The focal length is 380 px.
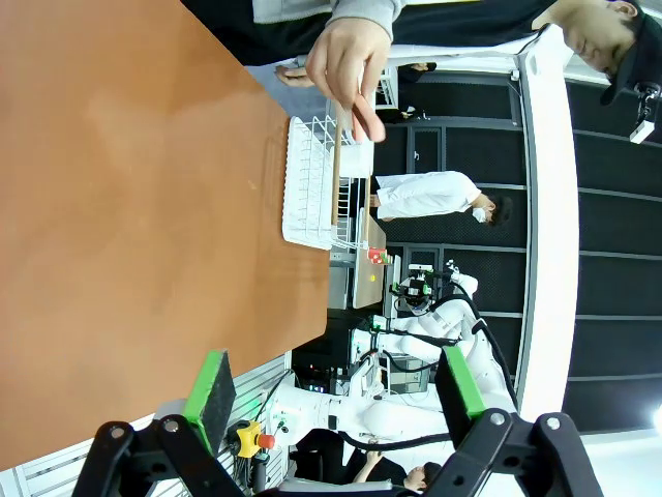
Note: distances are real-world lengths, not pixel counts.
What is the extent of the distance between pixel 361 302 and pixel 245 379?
4.597ft

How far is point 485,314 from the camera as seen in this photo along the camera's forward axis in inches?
183.20

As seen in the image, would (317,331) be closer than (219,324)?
No

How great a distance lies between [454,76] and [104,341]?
5.811 metres

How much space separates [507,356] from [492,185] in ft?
7.601

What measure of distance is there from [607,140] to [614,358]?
9.511 feet

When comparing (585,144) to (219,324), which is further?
(585,144)

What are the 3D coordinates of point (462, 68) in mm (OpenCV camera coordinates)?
(1954, -2729, 4846)

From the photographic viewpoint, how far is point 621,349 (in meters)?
3.760

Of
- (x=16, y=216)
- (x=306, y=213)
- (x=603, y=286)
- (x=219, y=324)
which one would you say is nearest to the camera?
(x=16, y=216)

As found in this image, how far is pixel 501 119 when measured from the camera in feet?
15.566

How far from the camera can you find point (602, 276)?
3922mm

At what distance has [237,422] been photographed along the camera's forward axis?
856mm

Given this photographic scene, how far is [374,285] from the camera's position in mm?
2692

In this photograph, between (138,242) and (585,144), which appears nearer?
(138,242)

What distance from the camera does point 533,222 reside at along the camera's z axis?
4395 mm

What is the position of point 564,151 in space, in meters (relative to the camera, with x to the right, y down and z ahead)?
(3.036, -1.329, 4.099)

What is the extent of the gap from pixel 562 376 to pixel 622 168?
2855 millimetres

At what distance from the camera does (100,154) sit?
0.355 m

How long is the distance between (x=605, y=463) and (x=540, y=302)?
7.729ft

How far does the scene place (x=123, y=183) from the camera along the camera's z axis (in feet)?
1.301

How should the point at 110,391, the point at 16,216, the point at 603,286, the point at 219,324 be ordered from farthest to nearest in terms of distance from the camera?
the point at 603,286, the point at 219,324, the point at 110,391, the point at 16,216

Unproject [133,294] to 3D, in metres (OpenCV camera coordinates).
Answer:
(-0.244, 0.050, 0.422)
